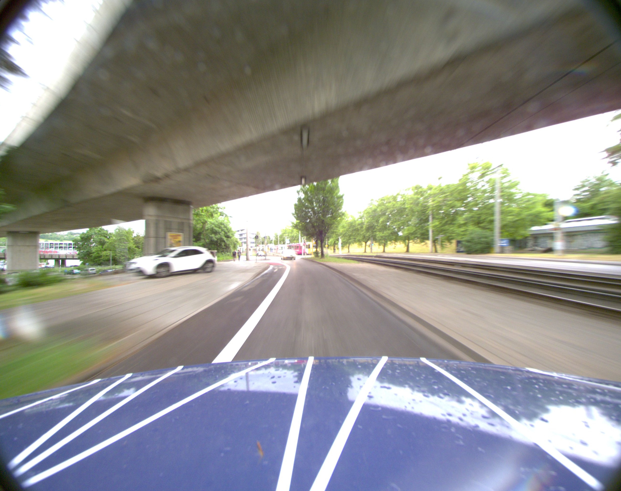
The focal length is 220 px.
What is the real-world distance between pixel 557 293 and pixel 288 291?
28.4 feet

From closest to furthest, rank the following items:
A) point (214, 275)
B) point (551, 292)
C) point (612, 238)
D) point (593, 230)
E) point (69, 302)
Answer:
point (69, 302) < point (551, 292) < point (214, 275) < point (612, 238) < point (593, 230)

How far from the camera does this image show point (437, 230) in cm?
3668

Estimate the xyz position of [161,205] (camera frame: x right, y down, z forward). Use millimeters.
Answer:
(-13588, -3866, 19710)

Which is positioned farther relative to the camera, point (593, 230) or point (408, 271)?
point (593, 230)

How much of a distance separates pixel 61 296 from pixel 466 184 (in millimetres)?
43031

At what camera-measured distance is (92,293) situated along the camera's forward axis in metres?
7.87

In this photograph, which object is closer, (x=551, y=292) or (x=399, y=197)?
(x=551, y=292)

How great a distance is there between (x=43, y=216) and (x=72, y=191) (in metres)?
14.2

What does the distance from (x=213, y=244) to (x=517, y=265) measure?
142 feet

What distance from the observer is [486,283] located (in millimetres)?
9408

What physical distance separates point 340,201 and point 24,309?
21.5m

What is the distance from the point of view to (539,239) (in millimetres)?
37189

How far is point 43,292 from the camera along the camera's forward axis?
9.41 meters

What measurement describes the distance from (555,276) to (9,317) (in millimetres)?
19238

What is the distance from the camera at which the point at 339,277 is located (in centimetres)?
1144

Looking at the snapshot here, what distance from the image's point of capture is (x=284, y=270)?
605 inches

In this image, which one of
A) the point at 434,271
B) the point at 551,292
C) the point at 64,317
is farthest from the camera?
the point at 434,271

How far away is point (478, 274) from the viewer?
11.0 metres

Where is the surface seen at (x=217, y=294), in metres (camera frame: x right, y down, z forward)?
(-3.33, 1.65, 7.68)

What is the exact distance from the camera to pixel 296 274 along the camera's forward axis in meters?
13.1

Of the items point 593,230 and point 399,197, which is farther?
point 399,197

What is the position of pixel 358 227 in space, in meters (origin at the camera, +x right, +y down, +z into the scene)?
(14.11, -6.12, 65.35)
